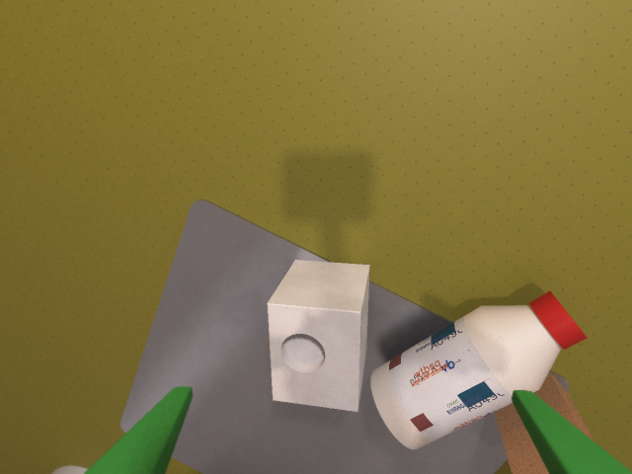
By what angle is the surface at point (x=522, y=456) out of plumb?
approx. 0 degrees
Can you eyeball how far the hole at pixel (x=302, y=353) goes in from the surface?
approx. 0.007 m
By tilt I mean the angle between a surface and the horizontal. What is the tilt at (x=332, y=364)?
approx. 0 degrees
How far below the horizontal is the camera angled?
approx. 68 degrees
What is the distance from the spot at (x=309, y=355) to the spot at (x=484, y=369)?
approx. 0.095 m
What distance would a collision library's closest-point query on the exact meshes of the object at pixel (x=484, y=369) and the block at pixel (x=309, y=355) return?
approx. 0.006 m
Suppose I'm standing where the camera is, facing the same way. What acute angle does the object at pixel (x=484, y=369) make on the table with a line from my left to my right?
approx. 42 degrees
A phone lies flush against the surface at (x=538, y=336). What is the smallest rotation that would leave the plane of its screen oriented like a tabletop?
approx. 38 degrees
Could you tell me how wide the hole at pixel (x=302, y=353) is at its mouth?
approx. 0.025 m
